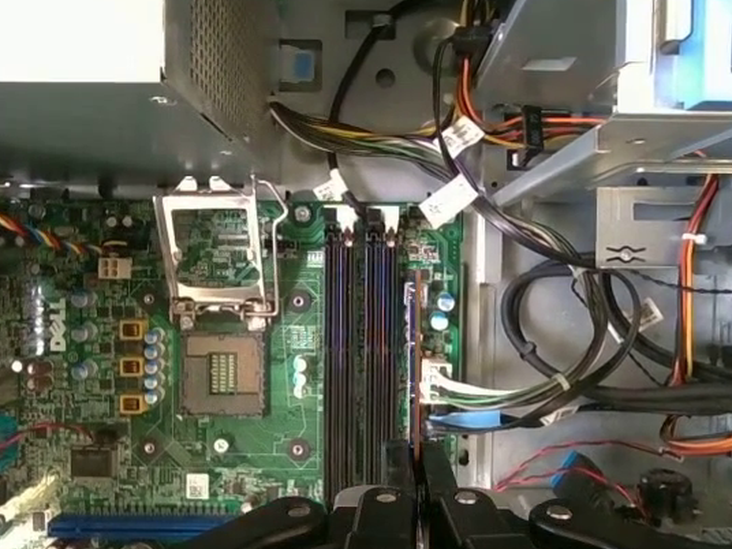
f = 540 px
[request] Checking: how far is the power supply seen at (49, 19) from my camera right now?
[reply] 12.8 centimetres
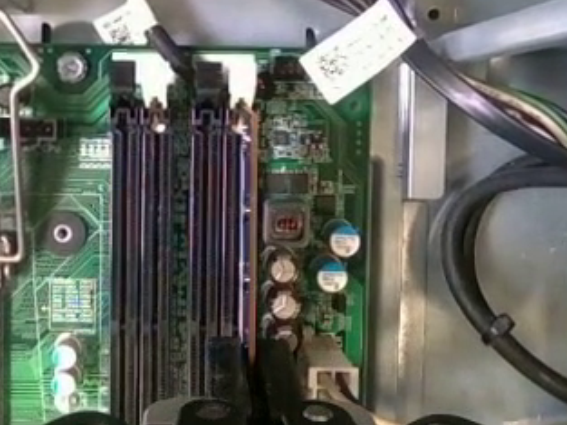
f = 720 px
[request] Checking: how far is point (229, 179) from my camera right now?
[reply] 17.9 centimetres
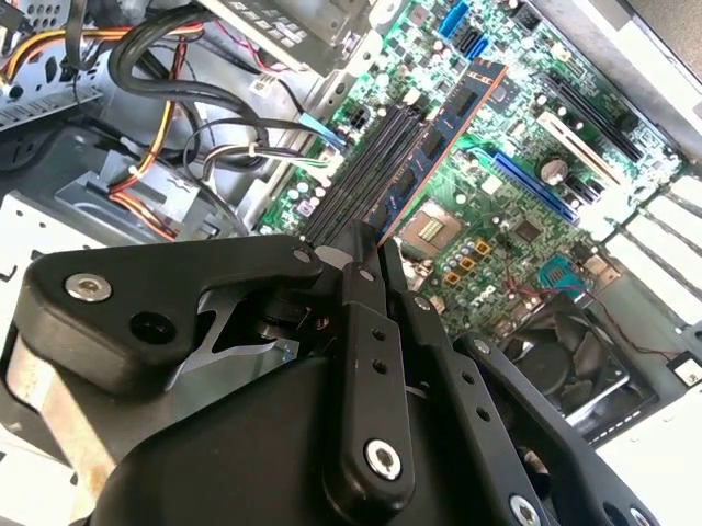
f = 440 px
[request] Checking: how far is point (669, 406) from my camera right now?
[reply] 24.4 centimetres
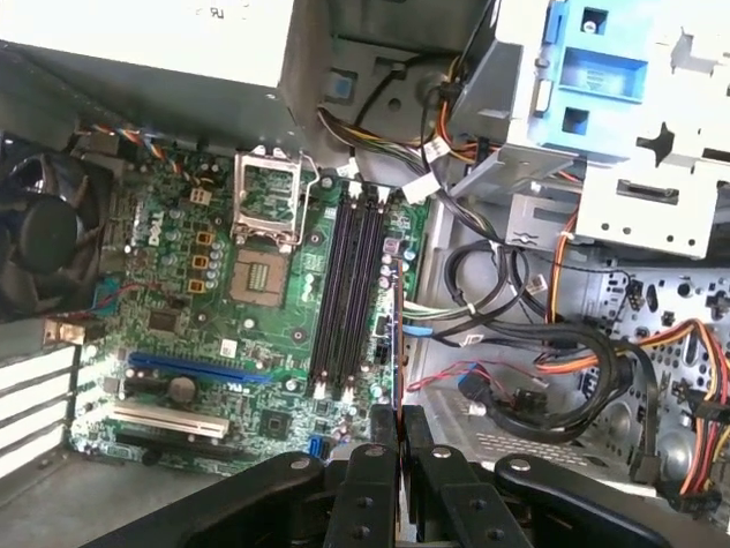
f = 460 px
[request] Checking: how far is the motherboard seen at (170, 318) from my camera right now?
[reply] 34.8 centimetres
